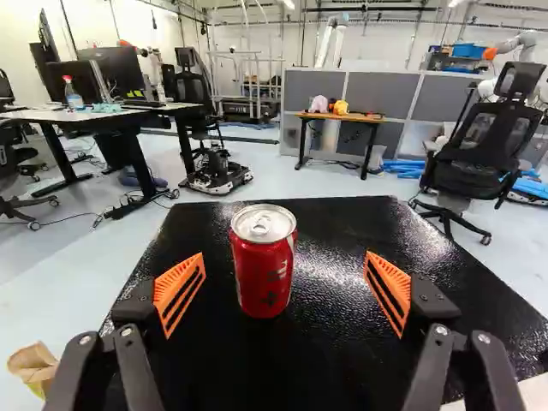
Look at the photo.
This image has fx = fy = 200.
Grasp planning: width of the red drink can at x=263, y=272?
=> About 5.4 cm.
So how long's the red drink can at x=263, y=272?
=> About 11.6 cm.
